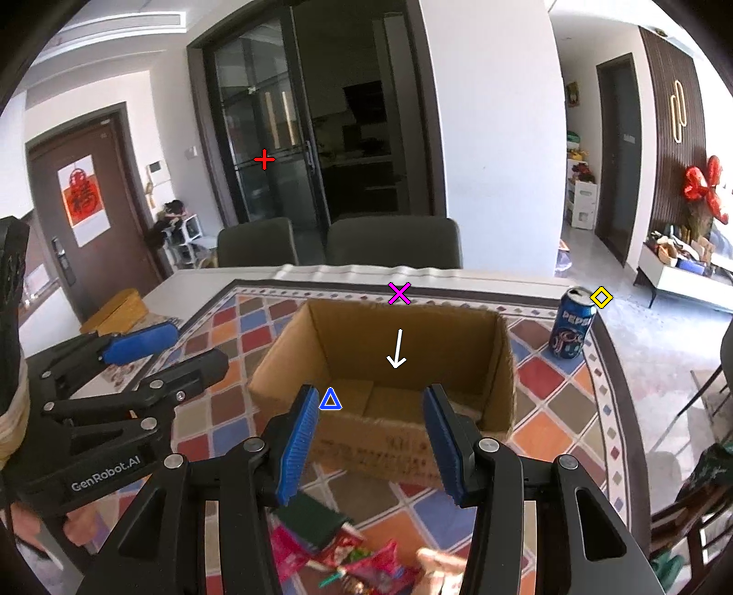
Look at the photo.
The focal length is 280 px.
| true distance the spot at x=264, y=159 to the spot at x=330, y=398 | 67.8 inches |
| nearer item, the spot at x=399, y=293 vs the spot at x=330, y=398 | the spot at x=330, y=398 |
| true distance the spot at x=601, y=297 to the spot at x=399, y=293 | 75.2 inches |
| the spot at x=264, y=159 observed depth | 60.3 inches |
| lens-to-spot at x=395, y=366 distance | 14.4 inches |
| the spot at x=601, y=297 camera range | 62.1 inches |
